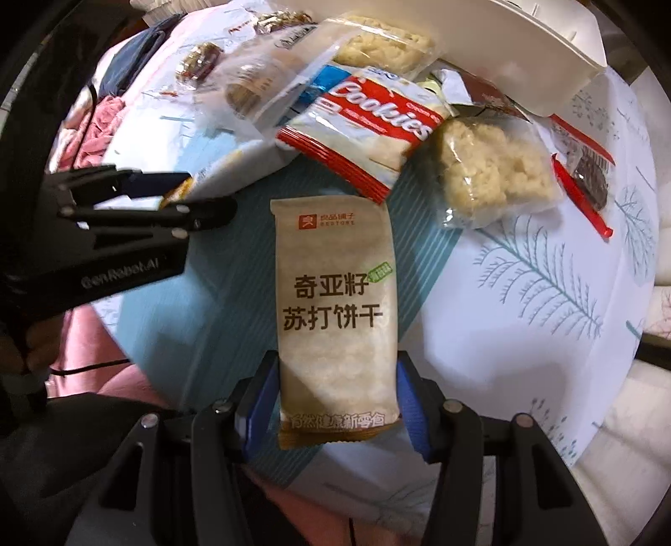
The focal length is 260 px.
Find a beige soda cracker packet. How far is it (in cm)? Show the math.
Pixel: (334, 245)
Edges: (277, 323), (396, 318)
Size in the image = √((396 − 277)² + (323 − 318)²) = 119 px
Physical size ≈ 5.1 cm
Distance from the camera = focal length × physical size ÷ size in the image = 260 × 5.1 ÷ 119 = 11.1 cm
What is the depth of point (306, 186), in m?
0.155
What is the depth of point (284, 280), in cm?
11.0
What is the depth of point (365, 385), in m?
0.105
